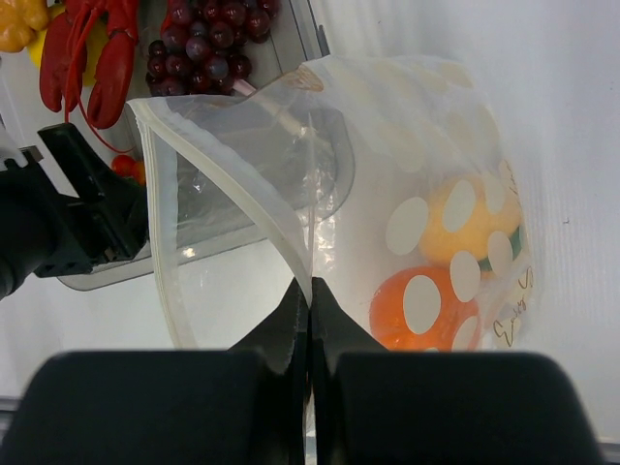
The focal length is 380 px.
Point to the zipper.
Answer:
(218, 174)

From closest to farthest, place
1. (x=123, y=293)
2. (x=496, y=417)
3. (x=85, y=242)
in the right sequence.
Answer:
(x=496, y=417) → (x=85, y=242) → (x=123, y=293)

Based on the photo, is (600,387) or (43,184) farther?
(600,387)

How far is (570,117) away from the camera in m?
0.298

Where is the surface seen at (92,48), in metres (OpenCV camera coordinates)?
(-0.195, -0.166, 0.331)

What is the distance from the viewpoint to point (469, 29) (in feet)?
1.016

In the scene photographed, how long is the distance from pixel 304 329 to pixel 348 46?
314 mm

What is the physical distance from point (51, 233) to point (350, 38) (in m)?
0.284

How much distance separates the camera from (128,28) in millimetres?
317

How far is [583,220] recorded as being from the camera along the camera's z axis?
1.000 feet

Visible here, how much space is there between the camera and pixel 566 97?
0.975 ft

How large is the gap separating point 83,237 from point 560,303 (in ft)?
1.229

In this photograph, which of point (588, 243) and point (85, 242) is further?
point (588, 243)

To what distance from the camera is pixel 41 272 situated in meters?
0.272

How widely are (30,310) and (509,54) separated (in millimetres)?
615

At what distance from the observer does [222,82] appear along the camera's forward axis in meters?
0.338

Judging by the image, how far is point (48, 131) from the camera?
0.228 meters

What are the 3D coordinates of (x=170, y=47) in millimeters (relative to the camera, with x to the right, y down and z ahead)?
(-120, -157, 313)
